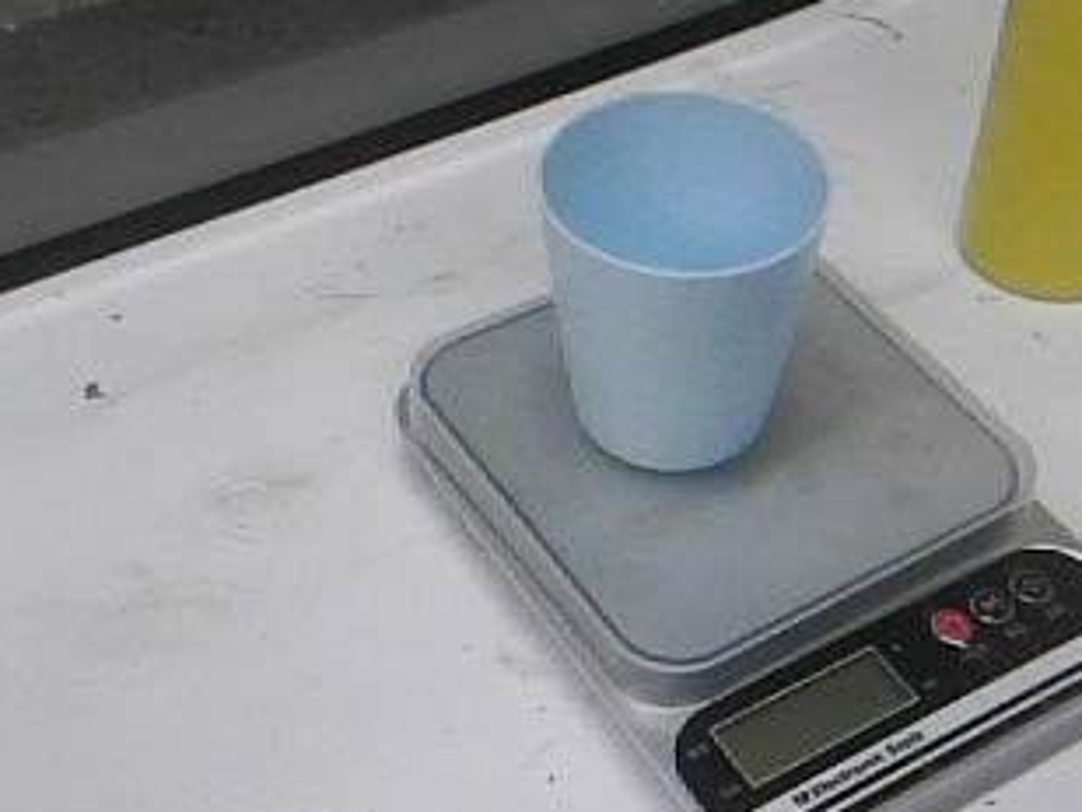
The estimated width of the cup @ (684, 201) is 63 millimeters.
